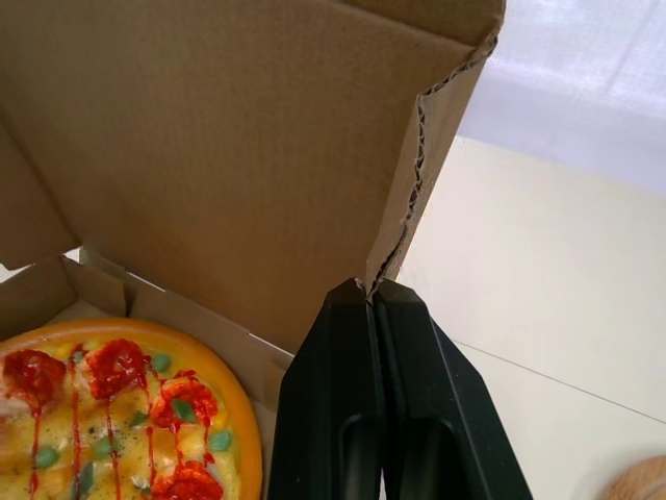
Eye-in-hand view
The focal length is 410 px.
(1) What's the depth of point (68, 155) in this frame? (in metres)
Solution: 0.190 m.
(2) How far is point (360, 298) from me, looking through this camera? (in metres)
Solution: 0.079 m.
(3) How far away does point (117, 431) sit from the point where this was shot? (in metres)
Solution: 0.200 m.
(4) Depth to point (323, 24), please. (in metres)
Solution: 0.091 m.
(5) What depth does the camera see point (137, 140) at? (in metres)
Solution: 0.157 m.
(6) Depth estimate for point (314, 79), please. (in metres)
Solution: 0.102 m.
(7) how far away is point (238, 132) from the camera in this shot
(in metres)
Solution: 0.129 m.
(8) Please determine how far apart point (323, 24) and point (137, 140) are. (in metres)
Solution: 0.099 m.
